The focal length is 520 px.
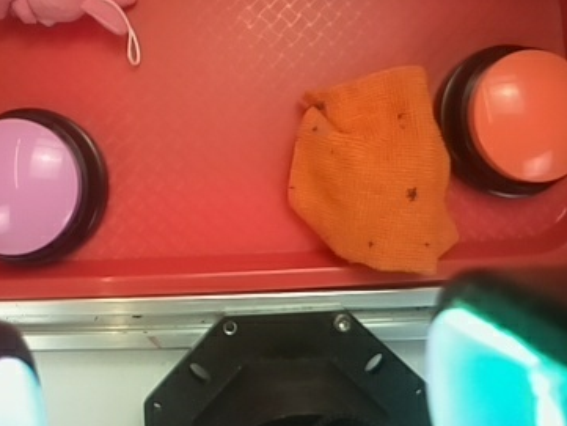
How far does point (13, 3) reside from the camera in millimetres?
255

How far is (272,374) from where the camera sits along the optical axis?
0.259m

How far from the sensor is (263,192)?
0.959 feet

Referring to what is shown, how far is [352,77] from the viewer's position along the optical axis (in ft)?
0.972

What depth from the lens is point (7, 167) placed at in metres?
0.248

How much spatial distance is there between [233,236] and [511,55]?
0.584 feet

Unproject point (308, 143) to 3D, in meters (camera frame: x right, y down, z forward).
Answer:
(0.013, -0.035, 0.268)

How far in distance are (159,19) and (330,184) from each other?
136mm

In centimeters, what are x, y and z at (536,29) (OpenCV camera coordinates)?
(15.3, -11.0, 30.8)

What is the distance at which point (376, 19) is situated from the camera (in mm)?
297

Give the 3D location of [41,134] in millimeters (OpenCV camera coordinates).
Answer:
(-123, -39, 252)

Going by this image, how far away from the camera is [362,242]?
0.879 ft

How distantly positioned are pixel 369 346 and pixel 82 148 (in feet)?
0.612

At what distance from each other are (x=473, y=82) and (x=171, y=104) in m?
0.164

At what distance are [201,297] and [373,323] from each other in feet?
0.314

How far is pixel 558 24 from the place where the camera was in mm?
310

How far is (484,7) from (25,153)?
272mm

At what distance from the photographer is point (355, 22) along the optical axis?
29.6 cm
